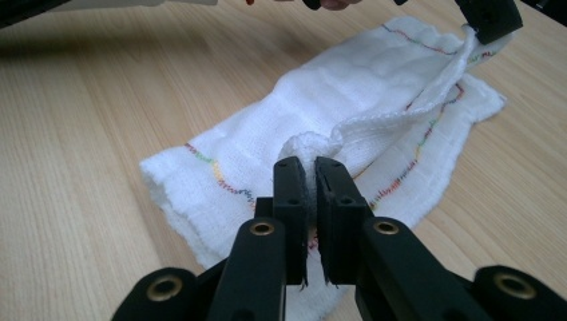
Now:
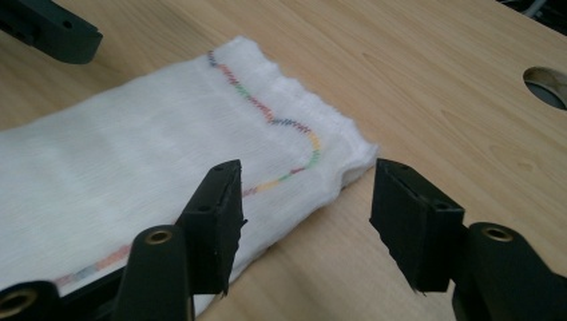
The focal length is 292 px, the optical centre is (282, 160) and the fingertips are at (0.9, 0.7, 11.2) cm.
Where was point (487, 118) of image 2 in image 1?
[556, 105]
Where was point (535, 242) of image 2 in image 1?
out of view
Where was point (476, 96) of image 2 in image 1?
[548, 90]
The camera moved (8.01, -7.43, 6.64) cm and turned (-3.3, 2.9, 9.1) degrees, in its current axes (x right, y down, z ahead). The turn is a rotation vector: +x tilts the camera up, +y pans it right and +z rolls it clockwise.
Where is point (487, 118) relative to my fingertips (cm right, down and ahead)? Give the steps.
Same point in image 1: (556, 105)
Lens distortion: small
Without the rotation = (556, 105) rotated by (3.3, -2.9, -9.1) degrees = (521, 50)
Disparity in y = 50 − 118 = -68 px
Pixels from centre = 50 − 160 = -110 px
Depth = (focal length × move down − pixels from centre × move ahead) / disparity = (292 × (-7.43) − (-110) × 6.64) / (-68) = (-2169.56 − (-730.4)) / (-68) = -1439.16 / (-68) = 21.2 cm
Right of the camera = (x − centre x) × depth / focal length = (487 − 282) × 21.2 / 292 = 14.9 cm
Down from the camera = (y − centre y) × depth / focal length = (118 − 160) × 21.2 / 292 = -3.0 cm
From the fingertips = (right, down, depth) − fingertips = (14.9, -3.0, 21.2) − (0.9, 0.7, 11.2) = (14.0, -3.7, 10.0) cm
Would closing now pinch that exact spot? no
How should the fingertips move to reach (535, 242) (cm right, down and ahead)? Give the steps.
Same point in image 1: out of view, so can't triangulate
Depth ≈ 16.3 cm
Right of the camera ≈ 14.3 cm
Down from the camera ≈ 4.7 cm
From the fingertips = (right, down, depth) − fingertips = (14.3, 4.7, 16.3) − (0.9, 0.7, 11.2) = (13.4, 4.0, 5.1) cm
Would closing now pinch that exact spot? no
